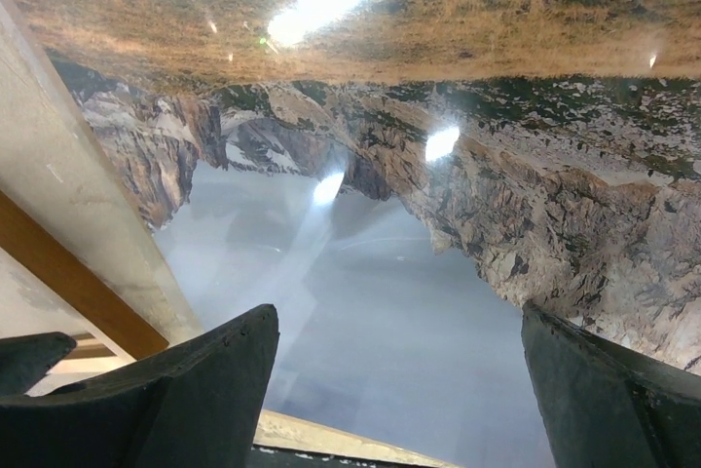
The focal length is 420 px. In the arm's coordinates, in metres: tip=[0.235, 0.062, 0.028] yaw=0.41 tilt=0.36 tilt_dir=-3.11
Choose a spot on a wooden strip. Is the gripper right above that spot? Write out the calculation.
Wooden strip: pixel (13, 229)
Going straight down, the gripper lands at: (413, 283)
Error right in the picture ≈ -0.217 m
Error up in the picture ≈ -0.021 m (measured parallel to the ground, though from here the point appears above the landing spot)
Picture right, in the arm's axes = (cos(yaw), sin(yaw)) = (cos(0.41), sin(0.41)) = (0.917, 0.399)
Picture up, in the arm's axes = (-sin(yaw), cos(yaw)) = (-0.399, 0.917)
Move = error right × picture right + error up × picture up = -0.217 × (0.917, 0.399) + (-0.021) × (-0.399, 0.917) = (-0.191, -0.106) m
Goal = tip + move = (0.235, 0.062) + (-0.191, -0.106) = (0.044, -0.044) m
Distance to move = √((-0.191)² + (-0.106)²) = 0.218 m
Lined up (within 0.02 m)? 0.218 ≥ 0.02, so no
